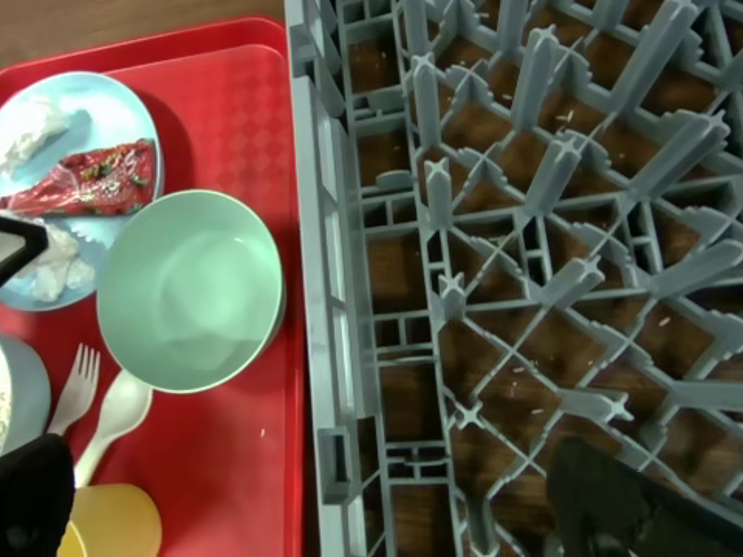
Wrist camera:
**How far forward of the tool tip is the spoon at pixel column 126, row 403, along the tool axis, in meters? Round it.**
0.20 m more.

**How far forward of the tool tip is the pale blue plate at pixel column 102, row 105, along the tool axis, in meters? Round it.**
0.33 m more.

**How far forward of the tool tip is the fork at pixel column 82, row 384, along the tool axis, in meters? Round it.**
0.21 m more.

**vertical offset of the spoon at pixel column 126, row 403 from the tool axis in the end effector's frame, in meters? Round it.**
You'd move 0.14 m down.

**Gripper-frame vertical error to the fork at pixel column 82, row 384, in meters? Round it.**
Move the gripper 0.14 m down.

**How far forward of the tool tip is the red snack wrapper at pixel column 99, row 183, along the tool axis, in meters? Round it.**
0.29 m more.

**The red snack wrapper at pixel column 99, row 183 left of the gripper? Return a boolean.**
True

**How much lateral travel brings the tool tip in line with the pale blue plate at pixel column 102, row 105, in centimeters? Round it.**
Maybe 16 cm to the left.

